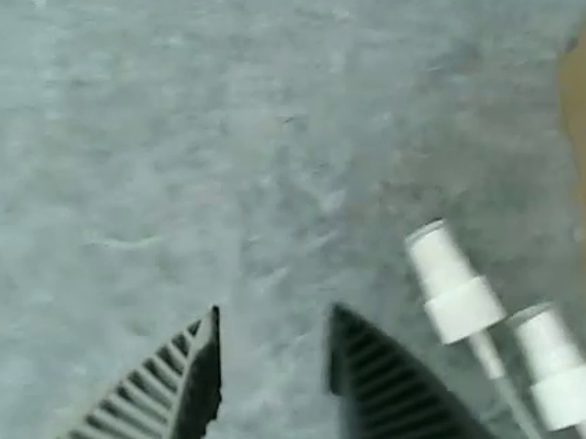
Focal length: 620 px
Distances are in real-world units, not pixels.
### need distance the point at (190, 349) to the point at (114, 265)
130 mm.

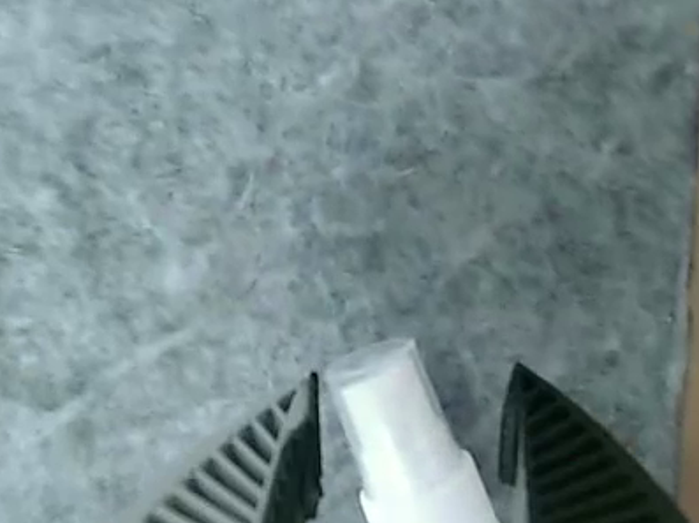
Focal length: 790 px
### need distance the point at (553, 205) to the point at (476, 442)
47 mm.

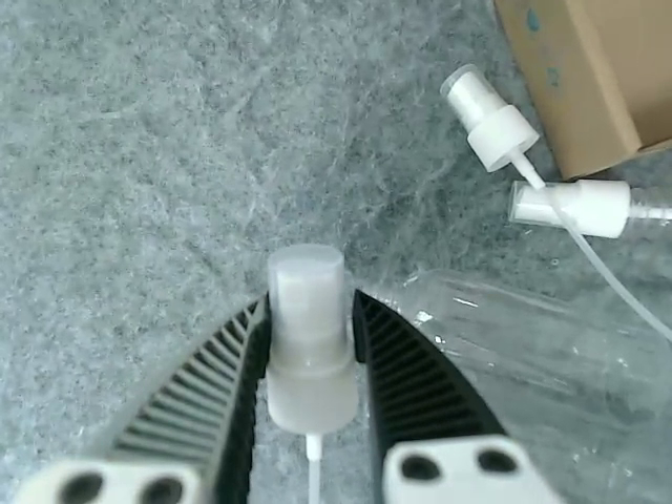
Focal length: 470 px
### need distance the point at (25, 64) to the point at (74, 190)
60 mm.

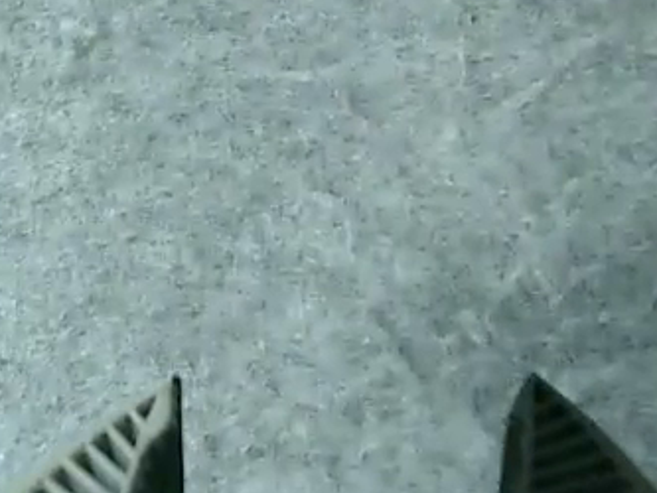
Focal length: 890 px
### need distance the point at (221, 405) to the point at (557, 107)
99 mm.

